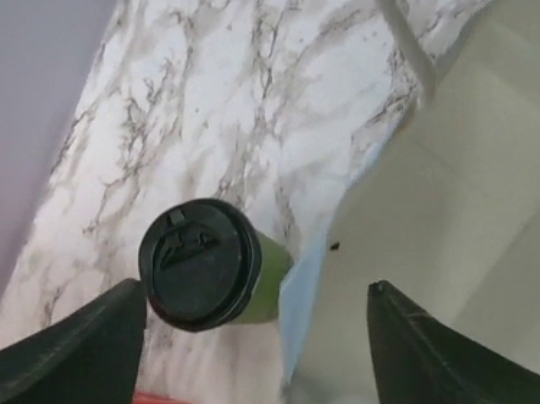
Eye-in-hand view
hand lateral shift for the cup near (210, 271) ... 1.5 in left.
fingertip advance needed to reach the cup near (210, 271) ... 5.0 in.
